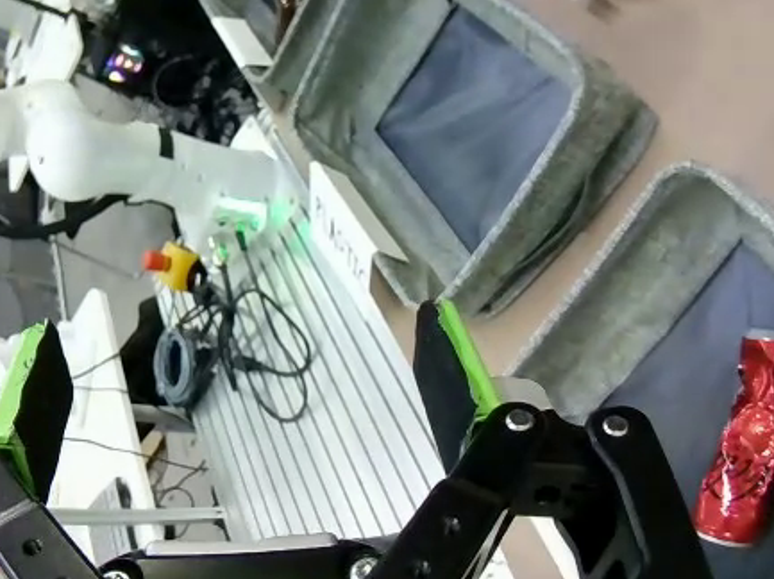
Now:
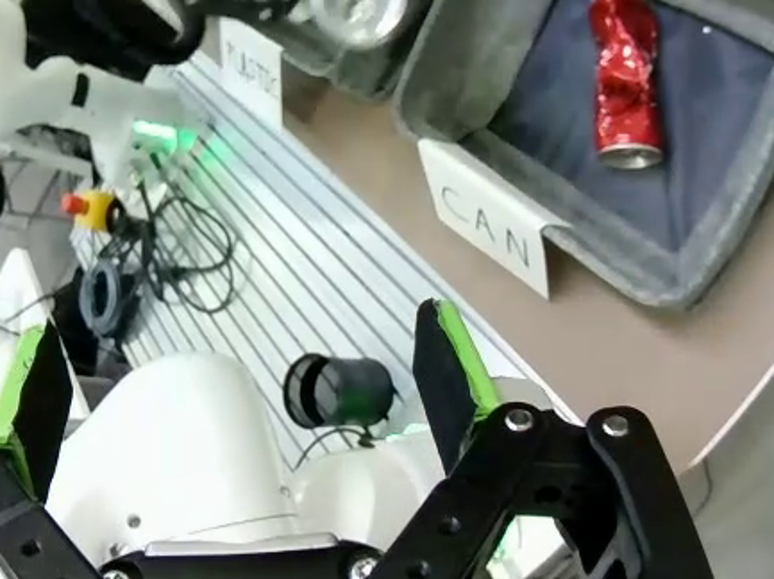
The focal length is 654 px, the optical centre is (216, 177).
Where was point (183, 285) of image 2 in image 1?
[257, 379]
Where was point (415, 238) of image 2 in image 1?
hidden
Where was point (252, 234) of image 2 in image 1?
[332, 352]
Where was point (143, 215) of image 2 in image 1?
[224, 291]
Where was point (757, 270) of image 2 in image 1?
out of view
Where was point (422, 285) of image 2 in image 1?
hidden
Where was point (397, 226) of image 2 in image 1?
hidden
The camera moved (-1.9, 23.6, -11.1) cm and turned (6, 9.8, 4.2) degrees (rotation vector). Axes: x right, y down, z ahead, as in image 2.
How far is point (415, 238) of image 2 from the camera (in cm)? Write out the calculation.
In image 1: hidden, so can't triangulate
Estimated depth ≈ 57.0 cm
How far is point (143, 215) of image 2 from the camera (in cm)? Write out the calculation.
In image 1: (224, 291)
Lens distortion: small
Without the rotation = (224, 291) rotated by (-6, -9.8, -4.2) degrees = (121, 368)
Disparity in y = 368 - 215 = 153 px
Pixels from centre = 368 - 177 = 191 px
Depth = (focal length * move down - pixels from centre * move ahead) / disparity = (654 * 23.6 - 191 * (-11.1)) / 153 = (15434.4 - (-2120.1)) / 153 = 17554.5 / 153 = 114.7 cm
